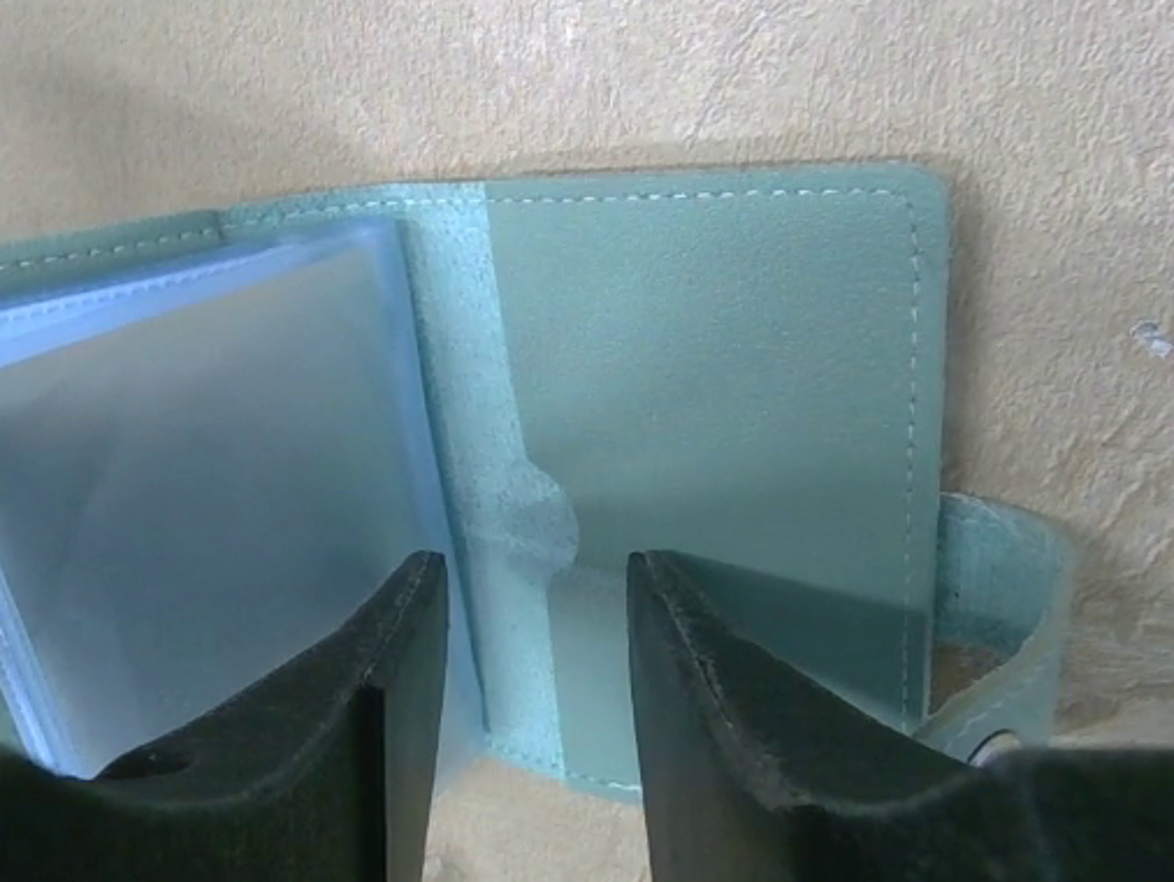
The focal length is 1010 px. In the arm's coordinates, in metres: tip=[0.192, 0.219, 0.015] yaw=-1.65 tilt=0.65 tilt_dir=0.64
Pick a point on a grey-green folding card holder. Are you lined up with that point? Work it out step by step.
Grey-green folding card holder: at (683, 319)
Spot straight below the gripper: (558, 550)
Gap right in the picture ≈ 0.018 m
Gap up in the picture ≈ 0.039 m
Picture right, in the arm's axes = (cos(yaw), sin(yaw)) = (cos(-1.65), sin(-1.65)) = (-0.079, -0.997)
Picture up, in the arm's axes = (-sin(yaw), cos(yaw)) = (0.997, -0.079)
Move = gap right · picture right + gap up · picture up = 0.018 · (-0.079, -0.997) + 0.039 · (0.997, -0.079) = (0.037, -0.021) m
Goal = tip + move = (0.192, 0.219) + (0.037, -0.021) = (0.229, 0.198) m
Length of the move = √(0.037² + (-0.021)²) = 0.043 m
Lined up (within 0.02 m)? 0.043 ≥ 0.02, so no
